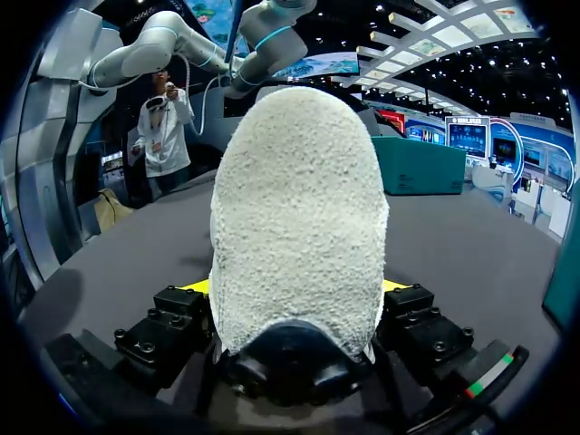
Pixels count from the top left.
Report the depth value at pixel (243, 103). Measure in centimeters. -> approx. 231.2 cm
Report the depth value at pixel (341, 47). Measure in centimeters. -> approx. 443.7 cm
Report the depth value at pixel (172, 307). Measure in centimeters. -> approx. 6.1 cm
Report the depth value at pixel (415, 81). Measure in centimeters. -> approx. 482.4 cm
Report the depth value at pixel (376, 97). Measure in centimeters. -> approx. 565.6 cm
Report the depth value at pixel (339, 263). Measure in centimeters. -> approx. 5.5 cm
